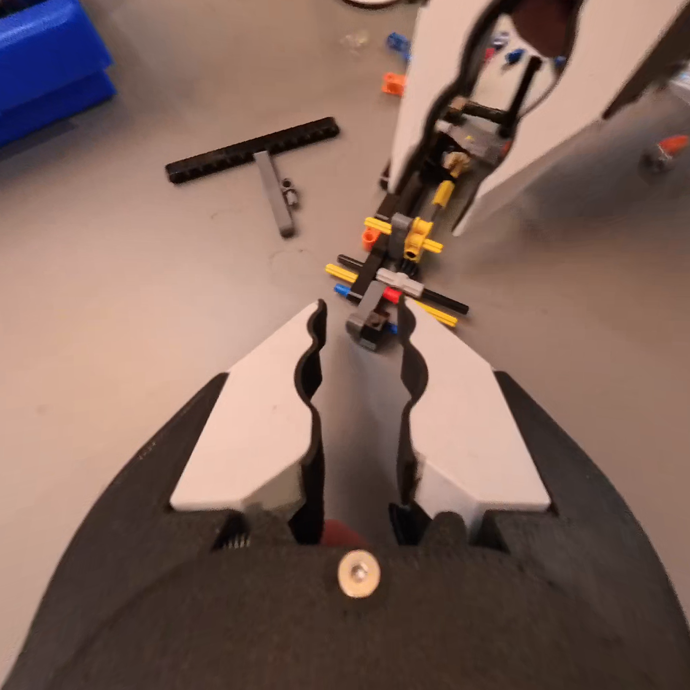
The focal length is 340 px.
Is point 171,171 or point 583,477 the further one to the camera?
point 171,171

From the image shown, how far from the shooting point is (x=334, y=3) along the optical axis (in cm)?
23.7

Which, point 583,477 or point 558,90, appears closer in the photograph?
point 583,477

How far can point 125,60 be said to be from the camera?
22.3 cm

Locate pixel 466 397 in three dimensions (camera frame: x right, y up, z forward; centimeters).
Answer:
(3.1, -1.3, 8.4)

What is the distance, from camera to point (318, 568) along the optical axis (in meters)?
0.051

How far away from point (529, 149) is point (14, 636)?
0.275 meters

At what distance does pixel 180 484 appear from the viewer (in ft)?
0.221

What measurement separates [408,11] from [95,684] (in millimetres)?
345

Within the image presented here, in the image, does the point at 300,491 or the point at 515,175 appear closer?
the point at 300,491

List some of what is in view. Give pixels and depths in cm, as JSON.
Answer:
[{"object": "grey table", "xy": [88, 349], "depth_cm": 17.4}]

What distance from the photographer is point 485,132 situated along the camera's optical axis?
20.6 centimetres

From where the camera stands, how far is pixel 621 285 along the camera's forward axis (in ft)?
0.580

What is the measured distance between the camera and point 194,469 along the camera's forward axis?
7.0 centimetres

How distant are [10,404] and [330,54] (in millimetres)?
272

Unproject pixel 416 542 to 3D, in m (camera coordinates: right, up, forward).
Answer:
(0.032, -0.085, 0.148)

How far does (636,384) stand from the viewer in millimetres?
163

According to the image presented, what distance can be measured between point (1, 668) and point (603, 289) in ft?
1.034
